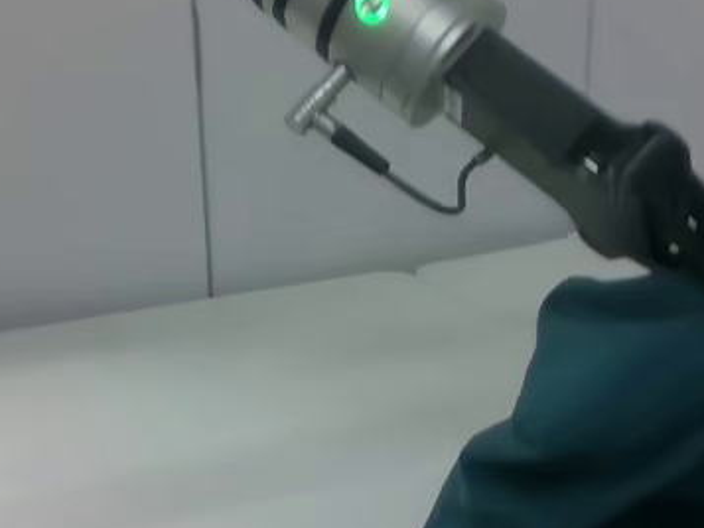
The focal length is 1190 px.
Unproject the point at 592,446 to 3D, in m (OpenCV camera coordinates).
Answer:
(0.100, 0.076, 0.497)

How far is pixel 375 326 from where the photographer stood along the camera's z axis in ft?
3.022

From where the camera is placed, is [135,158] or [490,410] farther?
[135,158]

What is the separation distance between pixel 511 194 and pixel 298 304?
0.857 feet

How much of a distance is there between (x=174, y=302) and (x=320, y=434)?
314mm

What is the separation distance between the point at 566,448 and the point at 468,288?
1.698 ft

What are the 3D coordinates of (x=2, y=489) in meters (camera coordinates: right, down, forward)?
(-0.194, 0.125, 0.659)

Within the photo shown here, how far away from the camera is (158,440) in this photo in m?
0.718

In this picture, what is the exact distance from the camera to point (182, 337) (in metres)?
0.898

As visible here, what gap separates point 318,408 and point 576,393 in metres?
0.294

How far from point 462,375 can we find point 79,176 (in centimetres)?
34.5

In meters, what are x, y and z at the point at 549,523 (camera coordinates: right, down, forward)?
(0.084, 0.110, 0.507)

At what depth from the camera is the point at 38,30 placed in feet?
2.933

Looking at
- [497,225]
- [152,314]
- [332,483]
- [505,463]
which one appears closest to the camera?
[505,463]

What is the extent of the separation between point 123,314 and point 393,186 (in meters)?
0.268

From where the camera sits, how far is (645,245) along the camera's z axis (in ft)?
1.557

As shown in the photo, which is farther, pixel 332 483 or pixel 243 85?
pixel 243 85

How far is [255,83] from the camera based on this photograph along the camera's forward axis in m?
0.979

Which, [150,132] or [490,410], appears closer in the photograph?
[490,410]

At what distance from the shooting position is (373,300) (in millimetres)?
983

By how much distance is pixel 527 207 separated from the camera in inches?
44.67

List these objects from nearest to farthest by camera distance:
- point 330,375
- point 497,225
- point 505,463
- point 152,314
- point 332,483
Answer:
1. point 505,463
2. point 332,483
3. point 330,375
4. point 152,314
5. point 497,225

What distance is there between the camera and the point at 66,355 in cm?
86.8
